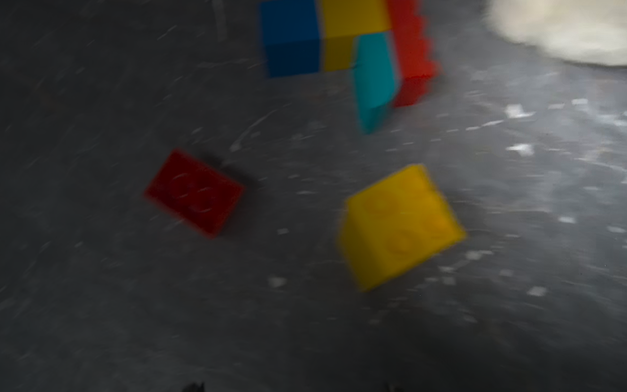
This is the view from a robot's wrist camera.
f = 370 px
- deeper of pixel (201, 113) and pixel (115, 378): pixel (201, 113)
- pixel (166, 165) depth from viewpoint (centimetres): 20
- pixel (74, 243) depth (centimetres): 21
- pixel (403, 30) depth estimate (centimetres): 22
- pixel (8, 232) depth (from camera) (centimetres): 22
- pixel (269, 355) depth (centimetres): 20
